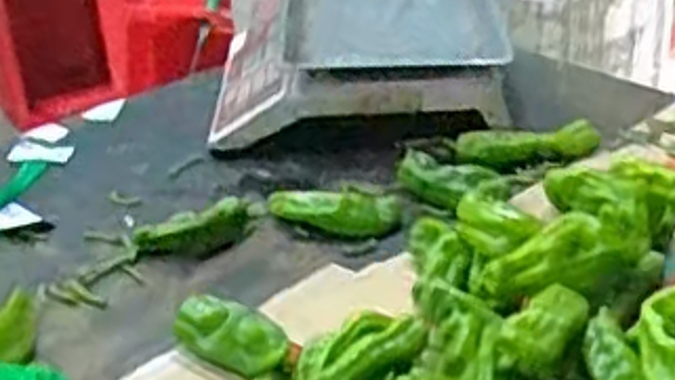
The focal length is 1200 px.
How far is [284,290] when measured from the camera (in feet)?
3.360

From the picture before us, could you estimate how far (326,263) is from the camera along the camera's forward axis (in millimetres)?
1070

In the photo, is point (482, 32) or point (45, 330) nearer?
point (45, 330)

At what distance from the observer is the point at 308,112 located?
1231mm

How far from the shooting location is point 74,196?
1.206m

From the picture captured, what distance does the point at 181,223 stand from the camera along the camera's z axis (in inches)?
44.16

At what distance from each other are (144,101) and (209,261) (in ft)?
1.367

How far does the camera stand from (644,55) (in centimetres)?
181.0

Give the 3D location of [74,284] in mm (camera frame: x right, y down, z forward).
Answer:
(-224, 81, 1039)

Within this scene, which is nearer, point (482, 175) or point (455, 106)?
point (482, 175)

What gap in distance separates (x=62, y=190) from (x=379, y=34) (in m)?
0.378

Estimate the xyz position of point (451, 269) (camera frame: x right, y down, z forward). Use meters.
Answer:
(0.090, 0.063, 0.944)

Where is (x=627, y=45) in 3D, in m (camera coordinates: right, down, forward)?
(0.430, -0.215, 1.761)

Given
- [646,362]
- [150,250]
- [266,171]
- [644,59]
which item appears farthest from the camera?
[644,59]

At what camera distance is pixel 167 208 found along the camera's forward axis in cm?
116.6

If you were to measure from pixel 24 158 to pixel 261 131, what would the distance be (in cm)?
26.5

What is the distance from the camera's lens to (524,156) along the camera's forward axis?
1.233 meters

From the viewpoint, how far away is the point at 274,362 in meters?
0.864

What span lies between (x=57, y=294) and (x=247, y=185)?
0.846 ft

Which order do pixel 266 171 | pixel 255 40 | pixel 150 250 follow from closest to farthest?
pixel 150 250 → pixel 266 171 → pixel 255 40

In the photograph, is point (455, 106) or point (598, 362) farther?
point (455, 106)

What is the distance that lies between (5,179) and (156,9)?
1258 mm

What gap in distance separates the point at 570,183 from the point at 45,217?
1.646ft
